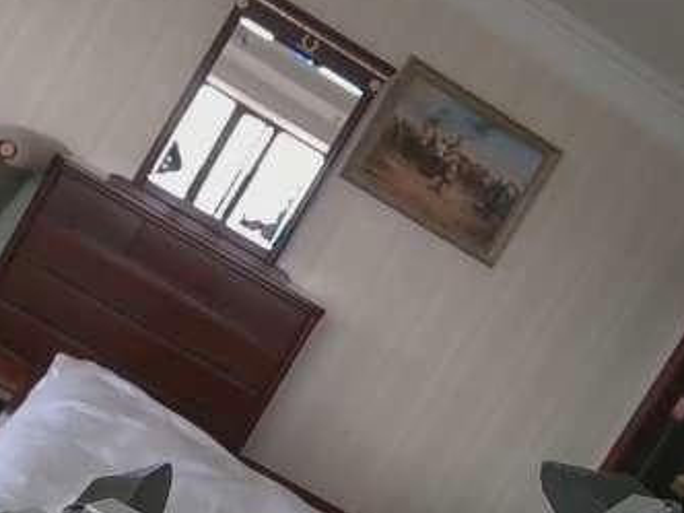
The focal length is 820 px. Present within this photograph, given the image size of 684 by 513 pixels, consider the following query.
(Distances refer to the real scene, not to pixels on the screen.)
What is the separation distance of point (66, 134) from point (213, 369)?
1.216 meters

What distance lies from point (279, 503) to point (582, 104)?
272.8 centimetres

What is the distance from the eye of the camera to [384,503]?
3.694 metres

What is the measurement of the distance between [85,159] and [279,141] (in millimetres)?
829

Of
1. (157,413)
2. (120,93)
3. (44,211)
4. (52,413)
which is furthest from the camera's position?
(120,93)

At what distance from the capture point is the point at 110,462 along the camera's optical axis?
4.122 ft

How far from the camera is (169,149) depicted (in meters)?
3.439

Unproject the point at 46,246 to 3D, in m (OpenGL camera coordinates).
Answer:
(-1.099, 0.037, -2.980)

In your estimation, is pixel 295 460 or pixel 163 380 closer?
pixel 163 380

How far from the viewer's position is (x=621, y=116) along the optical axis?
3.707m

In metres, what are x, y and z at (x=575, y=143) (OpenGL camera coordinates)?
(1.044, 0.504, -3.693)

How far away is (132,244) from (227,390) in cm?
66.2

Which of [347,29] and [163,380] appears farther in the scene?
[347,29]

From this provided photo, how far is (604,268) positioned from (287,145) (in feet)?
5.082

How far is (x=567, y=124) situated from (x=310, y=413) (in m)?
1.730

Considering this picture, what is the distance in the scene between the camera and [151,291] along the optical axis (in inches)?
119.48

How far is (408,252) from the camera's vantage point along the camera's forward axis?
11.937 ft

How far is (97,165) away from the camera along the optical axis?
3452 millimetres

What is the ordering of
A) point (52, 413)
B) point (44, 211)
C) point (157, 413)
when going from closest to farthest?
point (52, 413) < point (157, 413) < point (44, 211)

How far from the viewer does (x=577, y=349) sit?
3757 mm

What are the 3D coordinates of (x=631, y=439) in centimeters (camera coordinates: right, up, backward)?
(130.8, -83.3, -367.5)

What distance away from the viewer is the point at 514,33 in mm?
3626

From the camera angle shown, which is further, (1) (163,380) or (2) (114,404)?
(1) (163,380)
